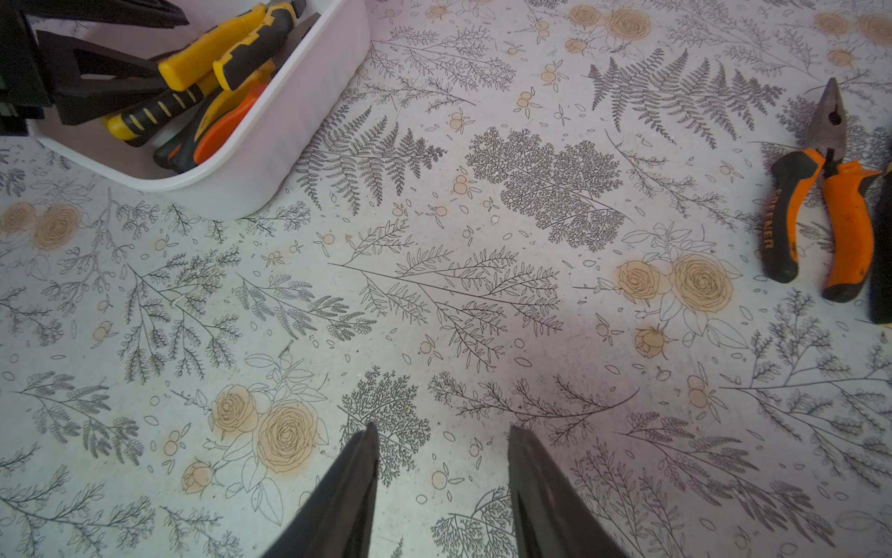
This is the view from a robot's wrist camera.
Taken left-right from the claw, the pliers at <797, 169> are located 25 cm right.
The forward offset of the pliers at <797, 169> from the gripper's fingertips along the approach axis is 16 cm.
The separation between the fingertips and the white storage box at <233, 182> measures 20 cm.
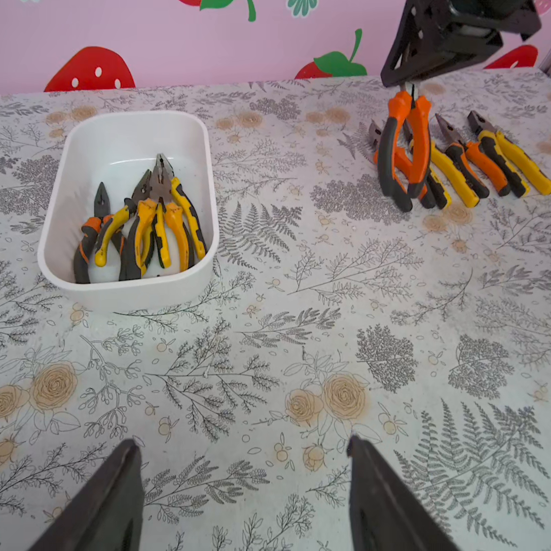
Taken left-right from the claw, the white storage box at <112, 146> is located 18 cm left.
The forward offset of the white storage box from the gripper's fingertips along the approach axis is 37 cm.
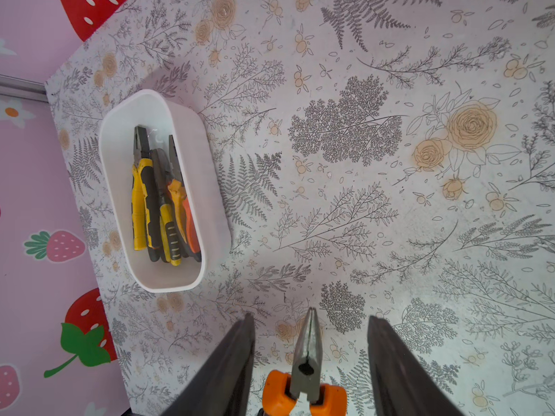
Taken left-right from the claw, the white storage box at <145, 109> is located 23 cm left.
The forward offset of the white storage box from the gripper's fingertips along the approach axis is 29 cm.
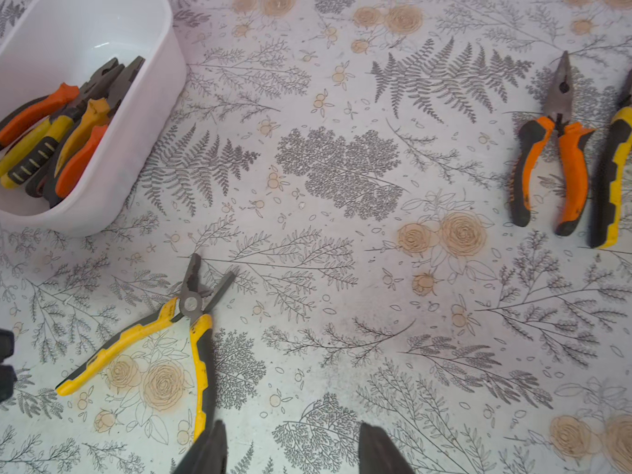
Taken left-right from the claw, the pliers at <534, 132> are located 21 cm right.
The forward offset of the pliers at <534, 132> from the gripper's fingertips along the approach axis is 23 cm.
